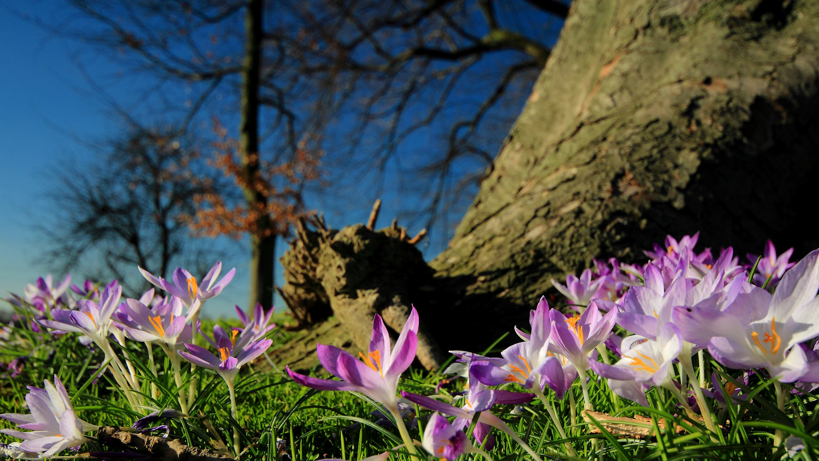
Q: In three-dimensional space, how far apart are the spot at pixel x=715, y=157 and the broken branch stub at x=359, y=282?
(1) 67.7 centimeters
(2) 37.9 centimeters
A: 1
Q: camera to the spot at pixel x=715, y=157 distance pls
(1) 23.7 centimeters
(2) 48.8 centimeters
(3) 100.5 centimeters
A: 3
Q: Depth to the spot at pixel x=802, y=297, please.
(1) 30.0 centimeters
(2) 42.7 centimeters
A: 1
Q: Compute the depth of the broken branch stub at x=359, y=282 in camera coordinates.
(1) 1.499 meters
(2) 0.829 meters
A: 2
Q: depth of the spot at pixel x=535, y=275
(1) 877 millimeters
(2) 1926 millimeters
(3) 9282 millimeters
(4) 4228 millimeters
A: 1
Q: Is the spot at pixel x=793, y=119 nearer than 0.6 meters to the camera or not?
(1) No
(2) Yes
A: 1
